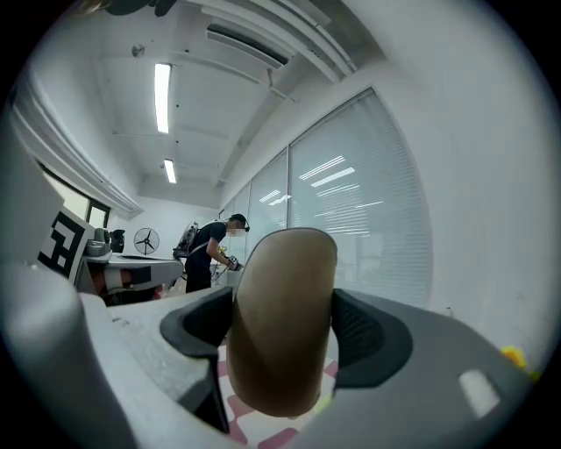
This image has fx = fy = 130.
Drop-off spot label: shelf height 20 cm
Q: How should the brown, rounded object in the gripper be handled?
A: Keep a steady, gentle grip on its sides so that it doesn't slip or get squashed.
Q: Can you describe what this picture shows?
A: A wide fisheye view shows a gripper with black fingers holding a brown, rounded object, with a person in dark clothes and a cap standing farther back in a white room.
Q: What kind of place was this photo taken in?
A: An indoor room with white walls
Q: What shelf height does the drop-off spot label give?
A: The label gives a shelf height of 20 cm.
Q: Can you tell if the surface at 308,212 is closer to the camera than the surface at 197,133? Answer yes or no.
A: yes
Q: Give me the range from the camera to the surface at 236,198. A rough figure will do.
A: around 2973 mm
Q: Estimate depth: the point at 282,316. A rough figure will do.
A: around 69 mm
